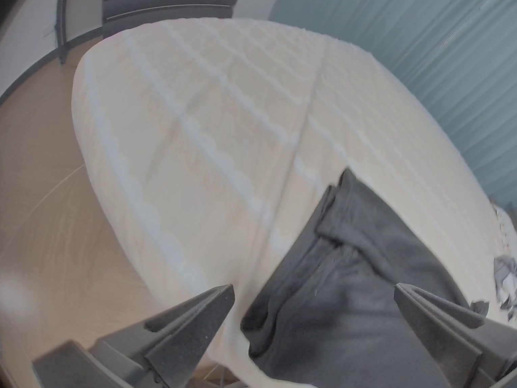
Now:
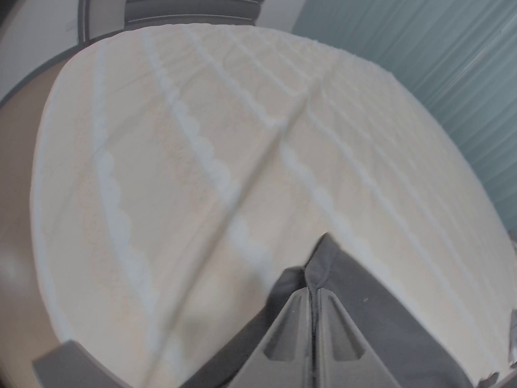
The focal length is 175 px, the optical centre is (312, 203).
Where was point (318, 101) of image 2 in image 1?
[321, 84]
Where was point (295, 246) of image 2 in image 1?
[331, 173]
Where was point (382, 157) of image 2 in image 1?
[371, 124]
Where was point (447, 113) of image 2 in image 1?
[425, 89]
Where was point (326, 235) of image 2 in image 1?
[347, 169]
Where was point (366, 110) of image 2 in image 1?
[355, 90]
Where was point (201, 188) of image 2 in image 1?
[271, 139]
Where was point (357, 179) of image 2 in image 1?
[357, 138]
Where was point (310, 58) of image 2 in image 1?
[305, 47]
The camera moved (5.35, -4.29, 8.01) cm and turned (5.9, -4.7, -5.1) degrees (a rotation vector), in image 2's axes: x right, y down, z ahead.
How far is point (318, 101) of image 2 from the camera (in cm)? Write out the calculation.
In image 1: (321, 84)
Lens distortion: too large to triangulate
Estimated depth ≈ 23.9 cm
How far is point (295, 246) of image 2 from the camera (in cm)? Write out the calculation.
In image 1: (331, 173)
Lens distortion: small
Without the rotation = (331, 173) rotated by (-5.9, 4.7, 5.1) degrees = (347, 193)
Parallax in y = 193 - 246 = -53 px
Pixels from centre = 193 - 203 = -10 px
Depth = (focal length × move down - pixels from centre × move ahead) / parallax = (175 × (-4.29) - (-10) × 8.01) / (-53) = (-750.75 - (-80.1)) / (-53) = -670.65 / (-53) = 12.7 cm
